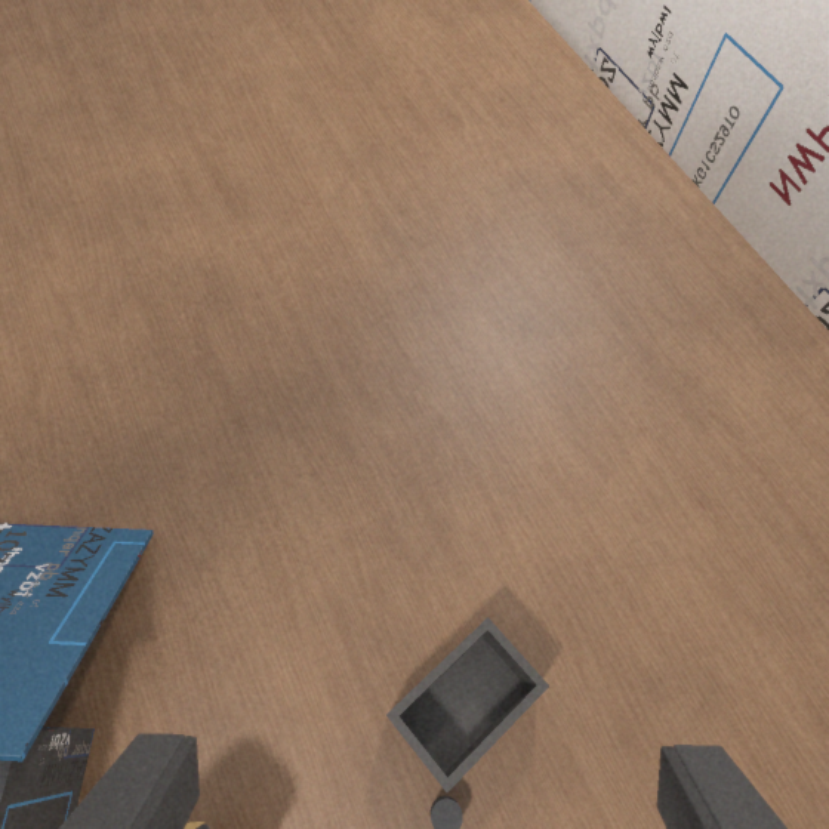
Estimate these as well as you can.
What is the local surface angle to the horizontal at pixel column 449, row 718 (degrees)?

0

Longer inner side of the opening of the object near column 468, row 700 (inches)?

2.4

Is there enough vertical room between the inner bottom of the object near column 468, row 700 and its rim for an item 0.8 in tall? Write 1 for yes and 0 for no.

1

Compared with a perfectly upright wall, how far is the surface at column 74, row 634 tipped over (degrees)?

55

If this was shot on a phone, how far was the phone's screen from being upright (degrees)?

65

